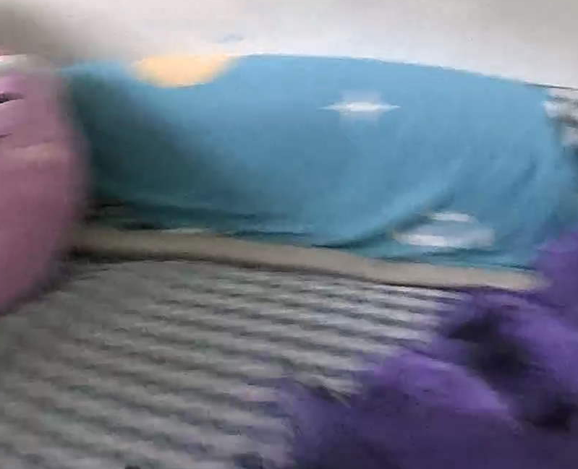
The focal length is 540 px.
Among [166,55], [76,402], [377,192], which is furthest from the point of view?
[166,55]

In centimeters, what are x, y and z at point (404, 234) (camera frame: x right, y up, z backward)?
(10.2, 0.3, -47.3)

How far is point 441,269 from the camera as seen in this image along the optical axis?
462 millimetres

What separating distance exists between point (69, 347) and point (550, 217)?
0.41 metres

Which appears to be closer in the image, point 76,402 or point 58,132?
point 76,402

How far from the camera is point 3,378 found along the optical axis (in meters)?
0.34

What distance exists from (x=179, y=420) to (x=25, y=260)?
190mm

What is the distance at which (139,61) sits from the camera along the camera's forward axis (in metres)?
0.54

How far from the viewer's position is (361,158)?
474 millimetres

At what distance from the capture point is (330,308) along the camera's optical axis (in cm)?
42.0

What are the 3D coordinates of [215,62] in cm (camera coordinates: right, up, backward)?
(-6.6, 17.3, -51.6)

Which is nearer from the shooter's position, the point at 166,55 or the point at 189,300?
the point at 189,300

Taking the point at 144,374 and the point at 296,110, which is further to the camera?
the point at 296,110

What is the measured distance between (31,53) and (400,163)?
47.8cm

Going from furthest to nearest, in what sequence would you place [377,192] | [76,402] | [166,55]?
[166,55] → [377,192] → [76,402]

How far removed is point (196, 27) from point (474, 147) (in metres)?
0.32

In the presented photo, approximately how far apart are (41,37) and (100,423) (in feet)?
1.68

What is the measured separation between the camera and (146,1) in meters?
0.56

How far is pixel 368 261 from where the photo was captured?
47.5 centimetres

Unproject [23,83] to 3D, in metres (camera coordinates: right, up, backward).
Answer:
(-0.247, 0.159, -0.467)

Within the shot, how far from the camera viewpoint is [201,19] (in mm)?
558

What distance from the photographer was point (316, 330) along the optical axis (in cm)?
39.8

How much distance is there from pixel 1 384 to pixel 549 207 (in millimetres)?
464
